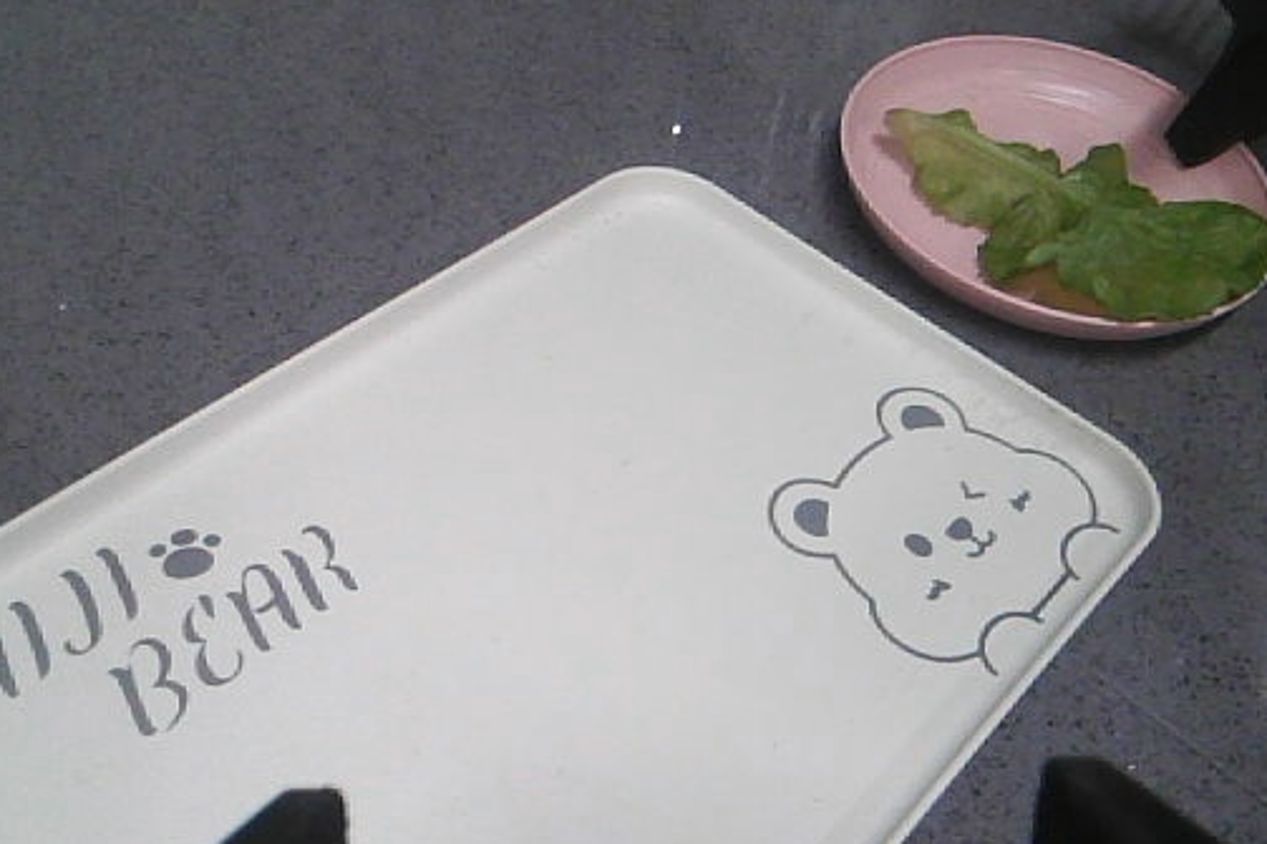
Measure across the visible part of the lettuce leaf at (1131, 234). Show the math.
Real size ≈ 15.7 cm
Endpoints: (916, 171), (1266, 275)
Size in the image = √((1266 − 916)² + (275 − 171)²) = 365 px
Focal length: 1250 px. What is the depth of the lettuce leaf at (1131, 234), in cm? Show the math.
Distance from the camera = focal length × real size / size in the image = 1250 × 15.7 / 365 = 53.8 cm
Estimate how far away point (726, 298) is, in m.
0.51
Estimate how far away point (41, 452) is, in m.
0.43
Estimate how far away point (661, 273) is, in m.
0.51
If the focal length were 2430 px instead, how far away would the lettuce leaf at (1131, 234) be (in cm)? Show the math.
Distance from the camera = focal length × real size / size in the image = 2430 × 15.7 / 365 = 104.5 cm
